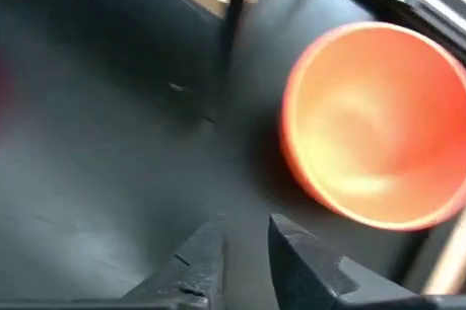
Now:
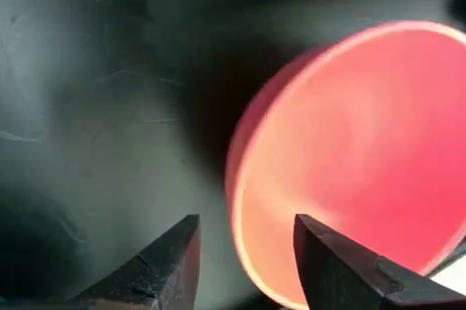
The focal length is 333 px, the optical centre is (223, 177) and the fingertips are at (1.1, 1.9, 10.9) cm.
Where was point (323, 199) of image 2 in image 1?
[376, 170]
